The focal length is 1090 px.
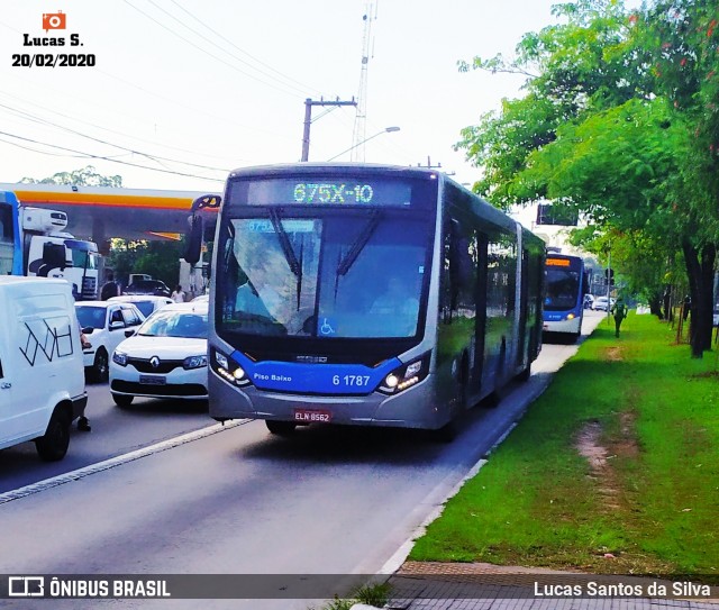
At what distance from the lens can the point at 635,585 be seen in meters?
7.01

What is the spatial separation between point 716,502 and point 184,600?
5.44 metres

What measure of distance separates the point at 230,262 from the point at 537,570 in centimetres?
645

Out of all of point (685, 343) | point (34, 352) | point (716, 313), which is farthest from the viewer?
point (716, 313)

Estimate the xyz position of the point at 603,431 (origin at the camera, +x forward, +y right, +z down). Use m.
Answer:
(15.41, 3.45, 1.79)

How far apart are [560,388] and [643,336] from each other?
2702 cm

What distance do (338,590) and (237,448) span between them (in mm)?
6562

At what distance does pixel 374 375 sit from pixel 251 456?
1.89 metres

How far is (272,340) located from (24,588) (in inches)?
229

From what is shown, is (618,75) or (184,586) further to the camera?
(618,75)

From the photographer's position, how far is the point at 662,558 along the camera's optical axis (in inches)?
309

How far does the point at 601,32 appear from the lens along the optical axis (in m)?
28.9

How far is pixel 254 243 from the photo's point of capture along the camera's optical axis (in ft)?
41.9

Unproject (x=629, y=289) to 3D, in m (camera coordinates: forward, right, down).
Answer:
(67.06, 16.61, -0.97)

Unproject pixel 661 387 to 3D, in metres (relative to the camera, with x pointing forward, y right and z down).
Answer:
(22.31, 6.17, 1.68)

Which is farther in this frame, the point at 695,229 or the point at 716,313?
the point at 716,313

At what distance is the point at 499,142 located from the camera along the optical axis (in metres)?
31.1

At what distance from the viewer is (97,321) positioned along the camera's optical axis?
22.2 meters

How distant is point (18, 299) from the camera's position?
11445 millimetres

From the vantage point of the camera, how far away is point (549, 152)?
26.1 meters

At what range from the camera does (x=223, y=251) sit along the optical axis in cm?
1293

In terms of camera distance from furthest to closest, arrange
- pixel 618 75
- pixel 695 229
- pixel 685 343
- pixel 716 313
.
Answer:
pixel 716 313
pixel 685 343
pixel 618 75
pixel 695 229

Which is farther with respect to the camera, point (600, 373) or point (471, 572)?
point (600, 373)
